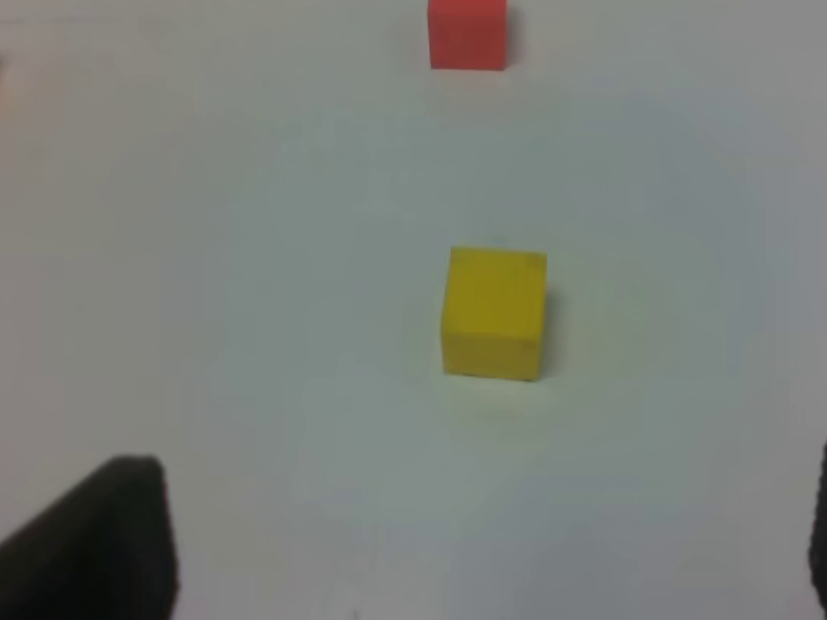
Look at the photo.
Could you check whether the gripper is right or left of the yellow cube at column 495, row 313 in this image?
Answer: Left
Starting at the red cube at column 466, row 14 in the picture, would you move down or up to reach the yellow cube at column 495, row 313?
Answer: Down
